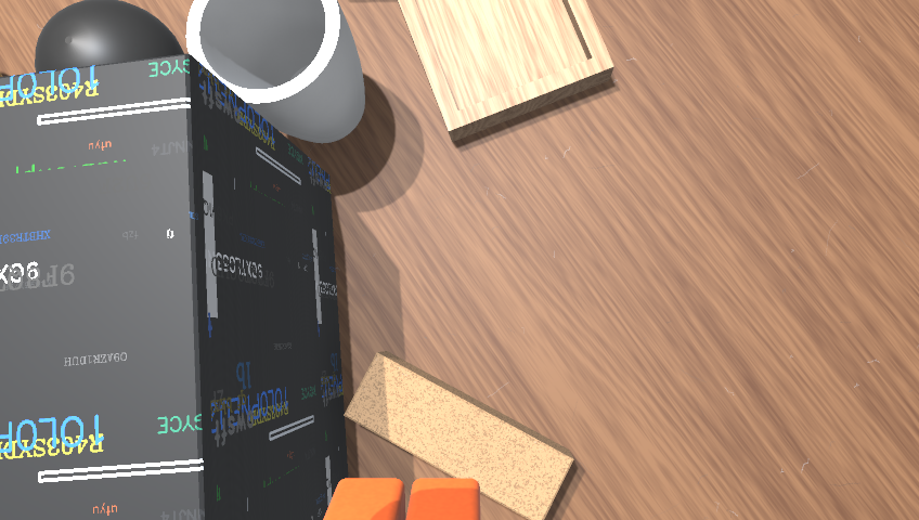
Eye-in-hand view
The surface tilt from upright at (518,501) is 90°.
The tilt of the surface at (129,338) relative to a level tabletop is 0°.
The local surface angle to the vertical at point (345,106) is 7°.
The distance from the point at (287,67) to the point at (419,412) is 6.2 inches.
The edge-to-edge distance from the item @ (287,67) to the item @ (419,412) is 3.6 inches.
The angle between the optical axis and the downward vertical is 8°.
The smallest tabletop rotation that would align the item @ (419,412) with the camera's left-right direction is 28°.
